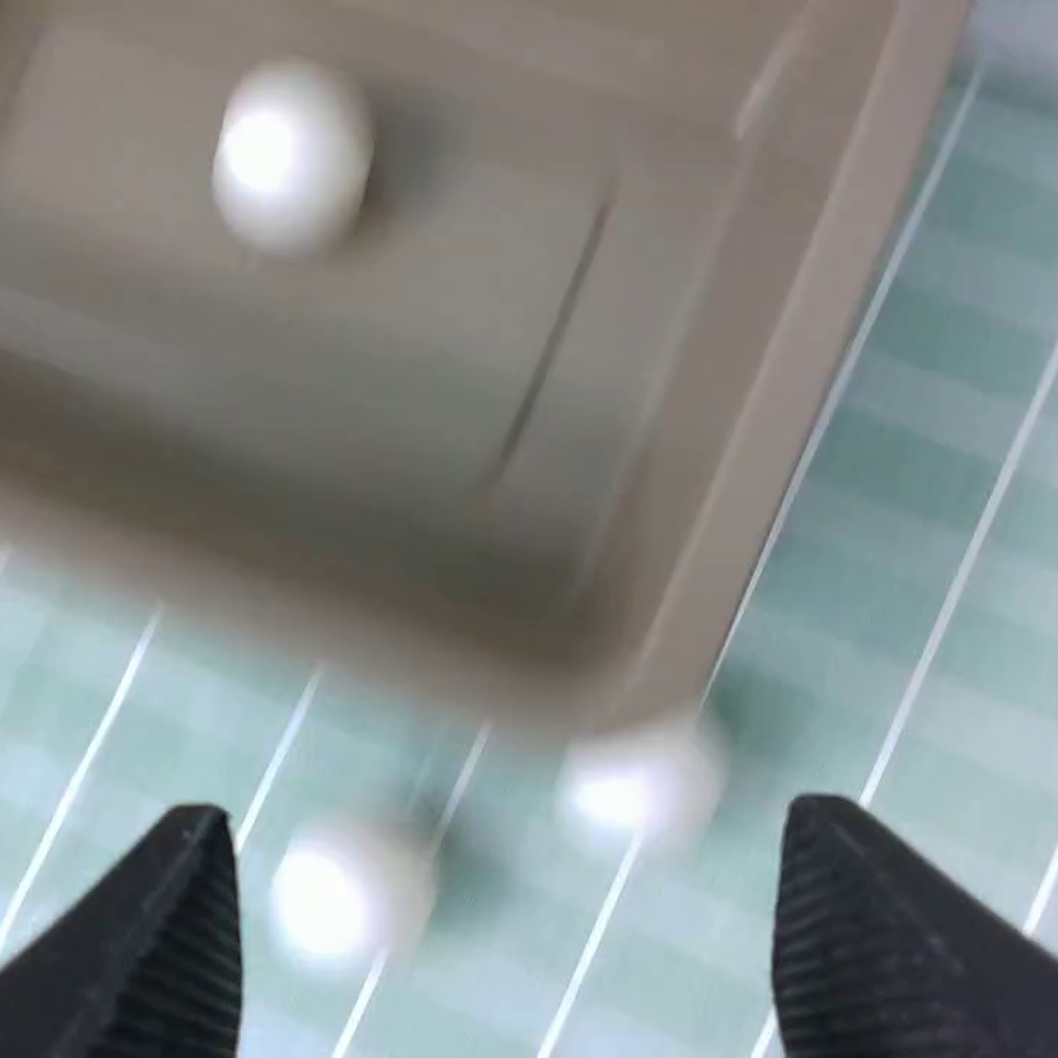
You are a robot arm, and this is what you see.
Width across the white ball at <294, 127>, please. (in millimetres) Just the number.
39

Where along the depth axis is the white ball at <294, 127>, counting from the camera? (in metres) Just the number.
0.344

